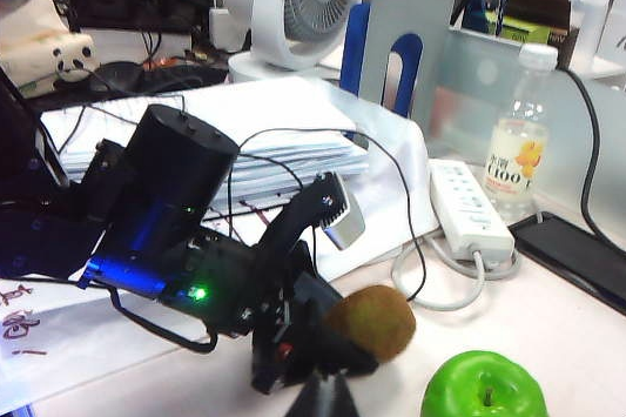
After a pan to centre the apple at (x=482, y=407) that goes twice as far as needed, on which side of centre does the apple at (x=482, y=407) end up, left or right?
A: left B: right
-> A
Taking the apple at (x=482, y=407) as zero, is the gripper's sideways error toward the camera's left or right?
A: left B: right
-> A
